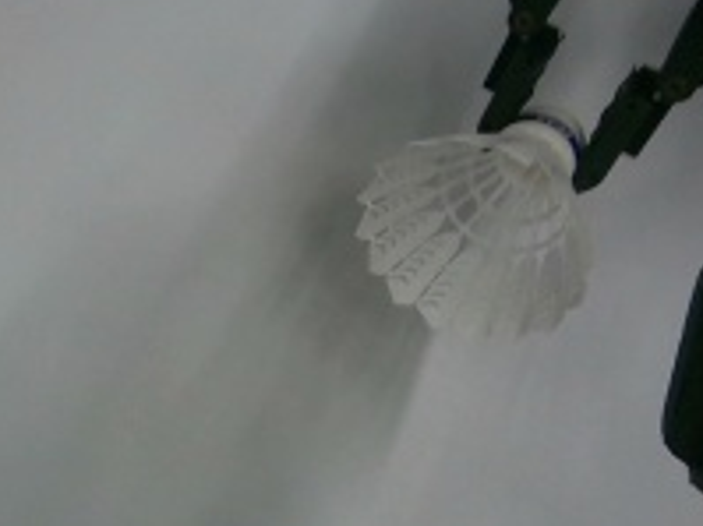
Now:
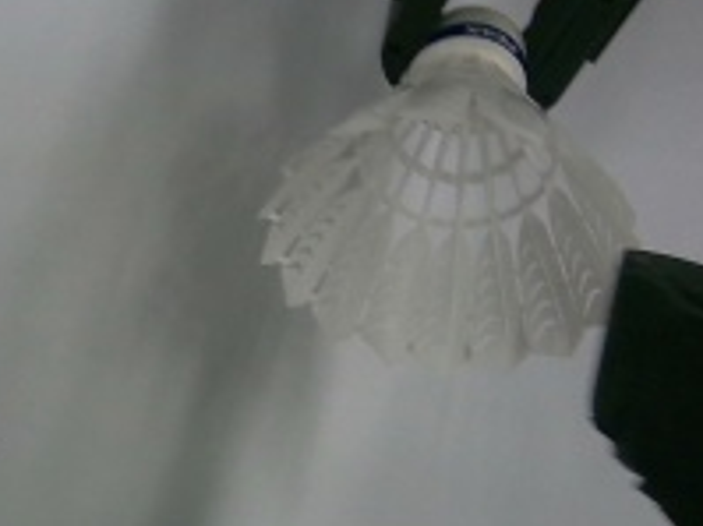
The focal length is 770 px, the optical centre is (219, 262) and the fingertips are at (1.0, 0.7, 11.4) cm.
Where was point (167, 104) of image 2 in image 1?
[312, 169]
